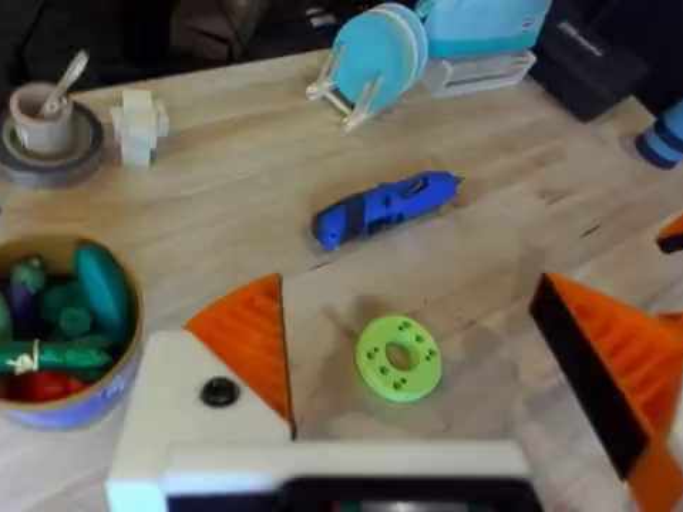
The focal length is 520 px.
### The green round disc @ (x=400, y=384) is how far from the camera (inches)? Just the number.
20.1

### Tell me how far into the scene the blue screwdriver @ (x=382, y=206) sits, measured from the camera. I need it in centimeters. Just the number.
59.3

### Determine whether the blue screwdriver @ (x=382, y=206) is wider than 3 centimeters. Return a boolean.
True

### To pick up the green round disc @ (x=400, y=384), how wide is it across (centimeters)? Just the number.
8.9

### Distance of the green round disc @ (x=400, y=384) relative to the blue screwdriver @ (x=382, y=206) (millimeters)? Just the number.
202

